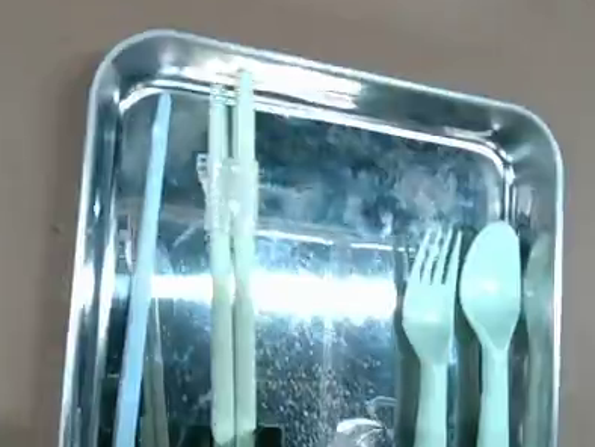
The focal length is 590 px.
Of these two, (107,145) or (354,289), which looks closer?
(107,145)

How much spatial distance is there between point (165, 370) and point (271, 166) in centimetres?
9.1

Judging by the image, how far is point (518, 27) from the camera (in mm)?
302

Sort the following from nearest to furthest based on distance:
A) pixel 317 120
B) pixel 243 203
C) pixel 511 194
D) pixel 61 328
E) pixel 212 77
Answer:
pixel 243 203, pixel 61 328, pixel 212 77, pixel 317 120, pixel 511 194

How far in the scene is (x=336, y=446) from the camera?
23.4 centimetres

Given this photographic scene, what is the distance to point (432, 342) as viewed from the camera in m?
0.256

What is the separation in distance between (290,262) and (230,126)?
0.097 meters

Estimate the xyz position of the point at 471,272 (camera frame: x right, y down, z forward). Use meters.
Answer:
(0.078, 0.022, 0.266)

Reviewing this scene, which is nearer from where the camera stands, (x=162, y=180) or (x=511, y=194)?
(x=162, y=180)

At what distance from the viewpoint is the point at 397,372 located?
25.0 centimetres

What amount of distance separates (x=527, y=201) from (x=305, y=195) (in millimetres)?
111

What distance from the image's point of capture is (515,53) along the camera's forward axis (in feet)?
0.980

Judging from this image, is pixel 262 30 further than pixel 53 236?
Yes

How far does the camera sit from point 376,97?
251 mm

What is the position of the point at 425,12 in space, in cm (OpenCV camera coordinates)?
(5.8, -9.7, 28.1)

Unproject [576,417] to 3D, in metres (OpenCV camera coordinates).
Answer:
(0.135, 0.094, 0.283)

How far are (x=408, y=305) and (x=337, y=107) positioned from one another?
0.090 m

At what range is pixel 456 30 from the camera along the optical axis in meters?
0.287

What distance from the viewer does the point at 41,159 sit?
208 mm

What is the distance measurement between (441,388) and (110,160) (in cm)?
16.7

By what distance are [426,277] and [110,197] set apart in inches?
5.42

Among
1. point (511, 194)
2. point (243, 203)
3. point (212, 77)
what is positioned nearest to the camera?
point (243, 203)

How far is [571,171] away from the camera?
0.303 meters
